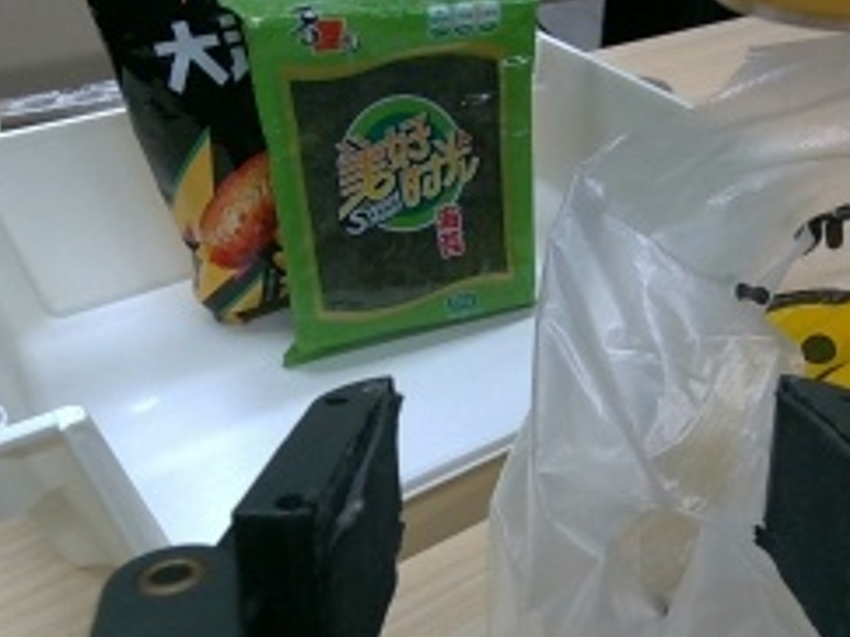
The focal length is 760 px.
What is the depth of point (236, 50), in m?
0.264
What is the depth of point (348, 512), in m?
0.077
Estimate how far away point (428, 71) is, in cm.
27.4
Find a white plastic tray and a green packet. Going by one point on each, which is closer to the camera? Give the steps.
White plastic tray: pixel (68, 358), depth ≈ 31.8 cm
Green packet: pixel (386, 40), depth ≈ 26.2 cm
Compare the depths: 26.2 < 31.8
Closer to the camera: green packet
